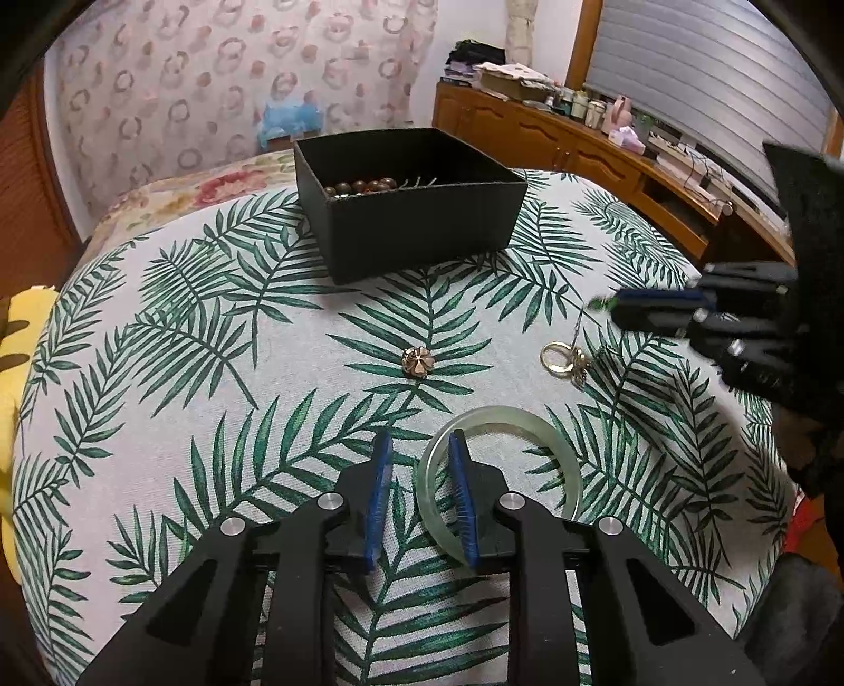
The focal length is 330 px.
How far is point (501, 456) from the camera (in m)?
0.133
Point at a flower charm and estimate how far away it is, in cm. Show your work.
Location: (417, 360)
Edges: (401, 357), (433, 365)
Size in the image = √((433 − 401)² + (365 − 357)²) = 33 px
Real size ≈ 1.6 cm
Distance from the camera = focal length × real size / size in the image = 330 × 1.6 / 33 = 16.0 cm
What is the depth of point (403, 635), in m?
0.086
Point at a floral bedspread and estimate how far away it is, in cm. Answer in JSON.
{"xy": [206, 379], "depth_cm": 13.6}
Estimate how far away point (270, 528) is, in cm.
6.8
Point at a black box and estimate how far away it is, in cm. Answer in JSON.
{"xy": [370, 234], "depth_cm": 16.1}
